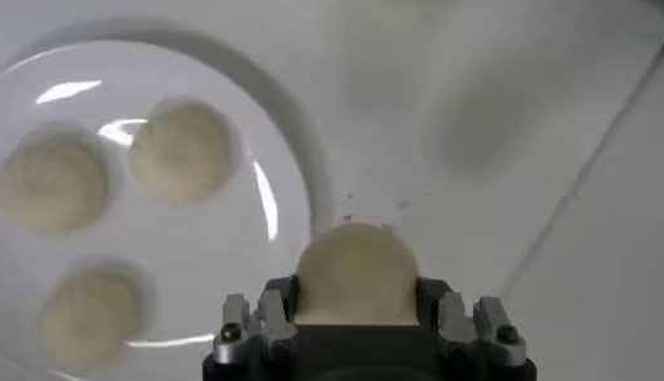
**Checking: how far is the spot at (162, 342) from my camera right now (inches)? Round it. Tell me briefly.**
Estimated at 17 inches.

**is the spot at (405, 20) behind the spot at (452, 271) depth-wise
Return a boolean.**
false

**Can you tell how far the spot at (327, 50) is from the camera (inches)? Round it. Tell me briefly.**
Roughly 16 inches.

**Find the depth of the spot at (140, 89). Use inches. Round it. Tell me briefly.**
Close to 15 inches.

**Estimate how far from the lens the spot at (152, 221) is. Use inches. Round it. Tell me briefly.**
The spot at (152, 221) sits about 16 inches away.

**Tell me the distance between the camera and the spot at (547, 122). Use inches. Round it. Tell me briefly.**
The depth is 18 inches.

